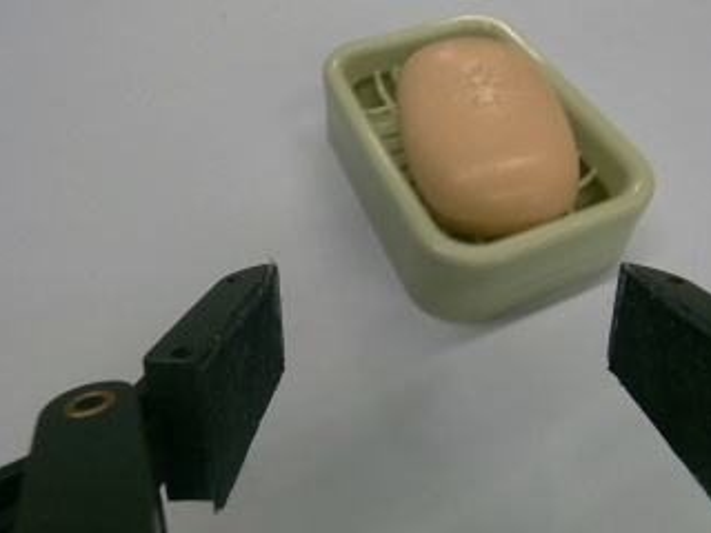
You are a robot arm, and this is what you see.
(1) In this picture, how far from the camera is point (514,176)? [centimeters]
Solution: 14.8 centimeters.
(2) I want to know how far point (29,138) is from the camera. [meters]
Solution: 0.232 meters.
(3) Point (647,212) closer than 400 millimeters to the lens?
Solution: Yes.
